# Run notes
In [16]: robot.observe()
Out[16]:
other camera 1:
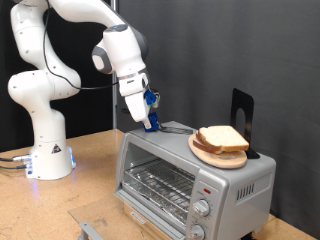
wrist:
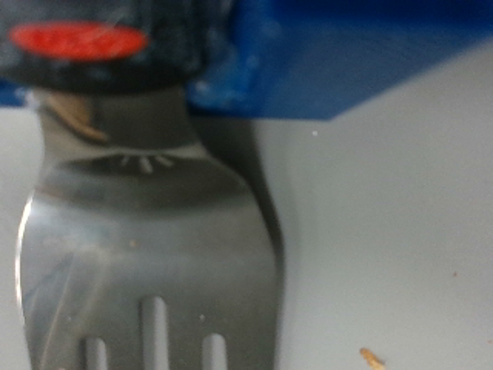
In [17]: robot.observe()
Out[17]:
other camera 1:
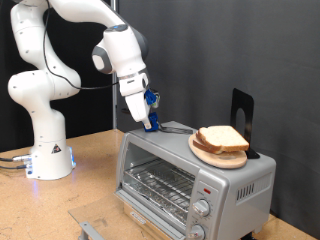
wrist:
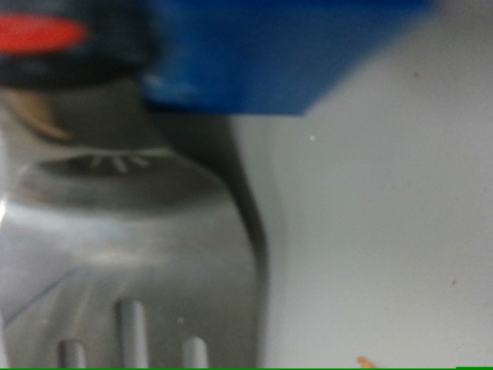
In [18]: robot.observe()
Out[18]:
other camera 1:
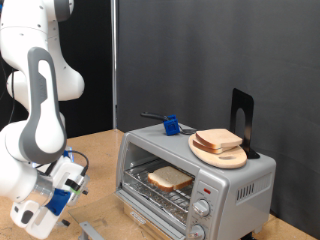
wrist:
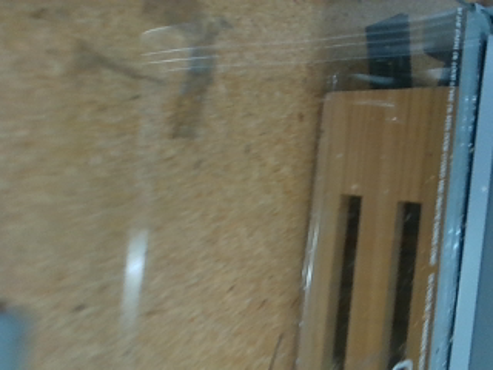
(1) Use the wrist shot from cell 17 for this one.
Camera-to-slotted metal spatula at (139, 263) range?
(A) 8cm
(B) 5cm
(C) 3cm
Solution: (A) 8cm
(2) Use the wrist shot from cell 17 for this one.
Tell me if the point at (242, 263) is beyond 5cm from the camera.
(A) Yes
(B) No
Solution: (A) Yes
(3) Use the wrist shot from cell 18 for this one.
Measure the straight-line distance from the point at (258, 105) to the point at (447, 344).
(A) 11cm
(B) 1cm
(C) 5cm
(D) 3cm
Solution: (A) 11cm
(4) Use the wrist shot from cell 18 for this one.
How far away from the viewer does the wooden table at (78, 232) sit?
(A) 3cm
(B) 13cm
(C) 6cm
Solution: (B) 13cm
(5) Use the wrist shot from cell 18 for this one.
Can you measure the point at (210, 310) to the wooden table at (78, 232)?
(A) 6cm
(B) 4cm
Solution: (A) 6cm
